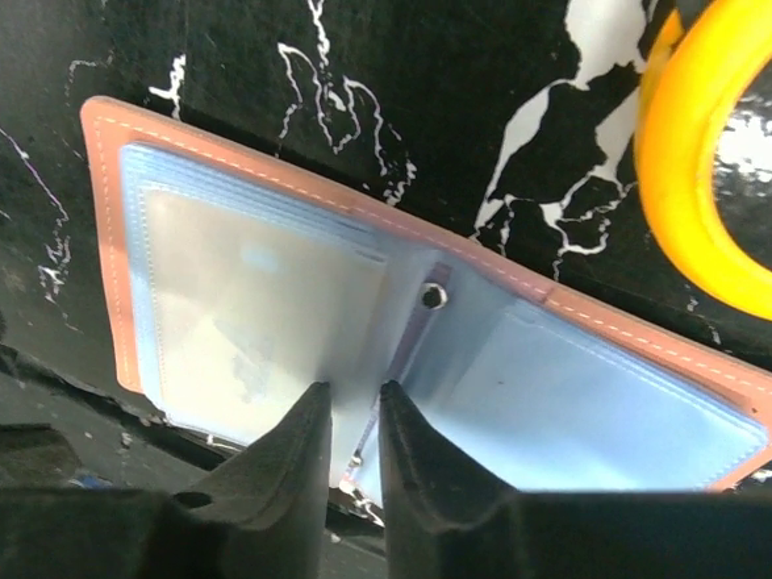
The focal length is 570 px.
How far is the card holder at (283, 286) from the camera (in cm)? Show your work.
Physical size ≈ 16.2 cm
Edge pixels: (101, 241), (716, 487)
Apparent size = sqrt((716 - 101)^2 + (487 - 241)^2) = 662 px
Distance = focal length * physical size / apparent size = 570 * 16.2 / 662 = 13.9 cm
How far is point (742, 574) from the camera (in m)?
0.03
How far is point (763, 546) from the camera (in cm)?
3.1
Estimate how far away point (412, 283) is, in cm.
12.1
